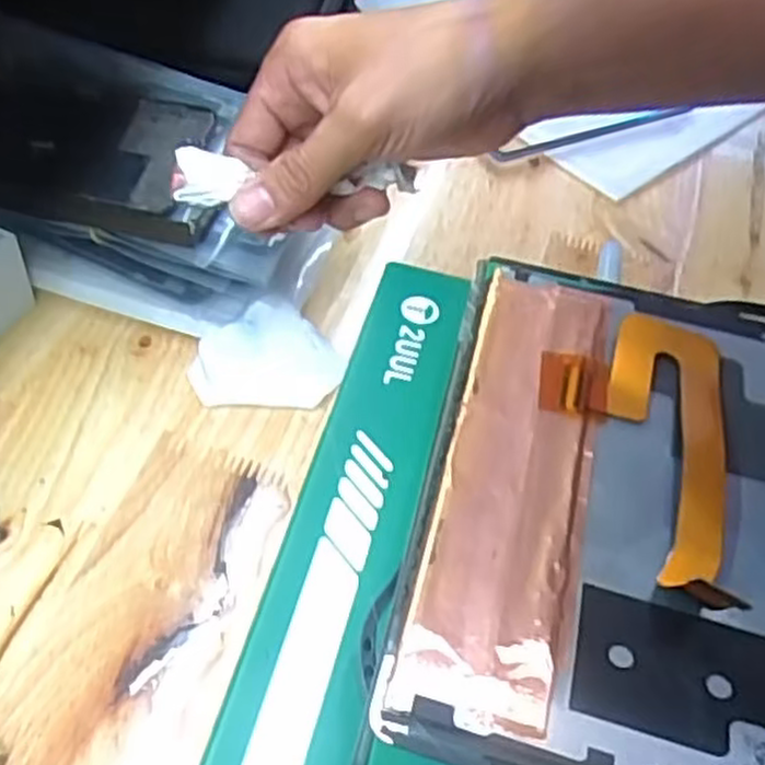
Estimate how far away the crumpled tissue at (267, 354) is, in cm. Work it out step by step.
Opposite edges: (192, 362), (346, 362)
Actual size ≈ 7.4 cm
Apparent size = 346 - 192 = 154 px
Focal length ≈ 810 px
Depth = focal length · actual size / apparent size = 810 · 7.4 / 154 = 38.9 cm
